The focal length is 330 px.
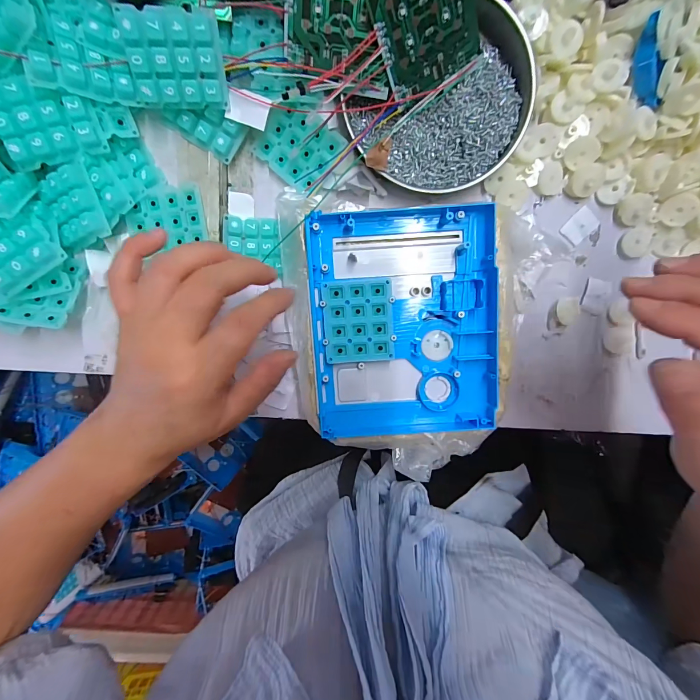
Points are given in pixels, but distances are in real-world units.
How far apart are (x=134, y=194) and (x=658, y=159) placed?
0.390 meters

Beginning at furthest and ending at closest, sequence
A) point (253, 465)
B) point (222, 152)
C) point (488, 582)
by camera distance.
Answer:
point (253, 465), point (222, 152), point (488, 582)

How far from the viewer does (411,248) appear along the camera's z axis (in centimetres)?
24.9

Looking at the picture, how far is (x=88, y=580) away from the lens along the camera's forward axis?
0.646m

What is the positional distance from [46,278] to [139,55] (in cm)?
16.2

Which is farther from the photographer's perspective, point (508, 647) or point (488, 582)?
point (488, 582)

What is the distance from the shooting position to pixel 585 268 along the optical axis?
0.276 m

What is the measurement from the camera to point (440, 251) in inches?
9.68

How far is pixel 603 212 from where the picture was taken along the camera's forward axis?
271 millimetres

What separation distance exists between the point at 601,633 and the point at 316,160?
353mm

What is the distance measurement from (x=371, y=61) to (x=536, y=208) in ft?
0.544

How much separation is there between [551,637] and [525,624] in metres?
0.013

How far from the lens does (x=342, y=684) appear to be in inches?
6.17

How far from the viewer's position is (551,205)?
0.884ft

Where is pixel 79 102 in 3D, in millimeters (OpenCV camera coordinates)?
(-174, -159, 212)

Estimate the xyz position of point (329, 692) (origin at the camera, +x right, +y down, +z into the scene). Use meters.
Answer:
(-0.010, 0.161, 0.155)

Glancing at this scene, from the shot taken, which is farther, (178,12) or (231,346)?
(178,12)

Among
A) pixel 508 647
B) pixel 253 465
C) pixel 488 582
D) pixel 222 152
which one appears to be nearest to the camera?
pixel 508 647

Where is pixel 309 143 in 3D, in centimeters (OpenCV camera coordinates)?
(-3.1, -15.5, 24.8)

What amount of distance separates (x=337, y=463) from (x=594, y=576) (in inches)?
28.91

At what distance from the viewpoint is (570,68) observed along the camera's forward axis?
0.790ft

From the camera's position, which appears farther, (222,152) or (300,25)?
(222,152)

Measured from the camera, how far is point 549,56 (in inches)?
9.41
